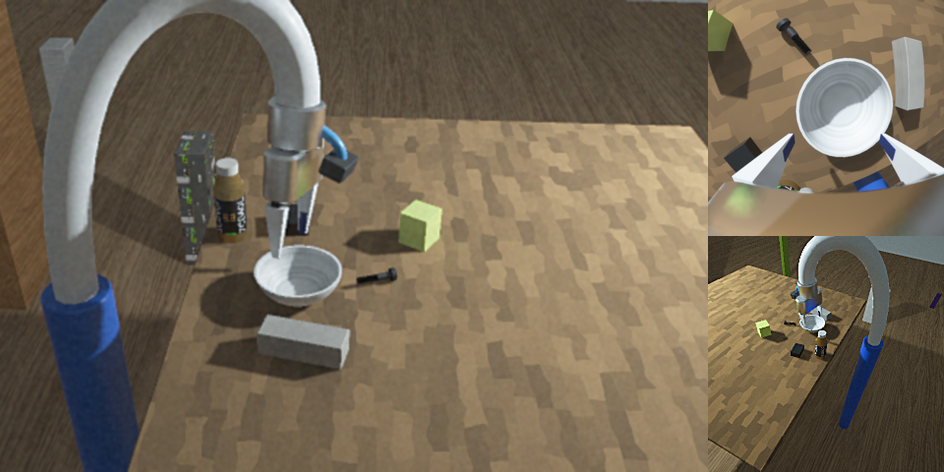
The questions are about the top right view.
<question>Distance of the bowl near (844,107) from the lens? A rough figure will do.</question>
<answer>approx. 17 cm</answer>
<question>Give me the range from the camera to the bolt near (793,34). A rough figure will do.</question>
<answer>approx. 13 cm</answer>
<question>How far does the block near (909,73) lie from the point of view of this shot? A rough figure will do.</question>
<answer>approx. 14 cm</answer>
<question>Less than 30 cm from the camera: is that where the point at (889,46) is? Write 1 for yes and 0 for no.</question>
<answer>1</answer>
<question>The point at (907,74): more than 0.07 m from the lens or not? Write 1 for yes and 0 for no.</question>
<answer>1</answer>
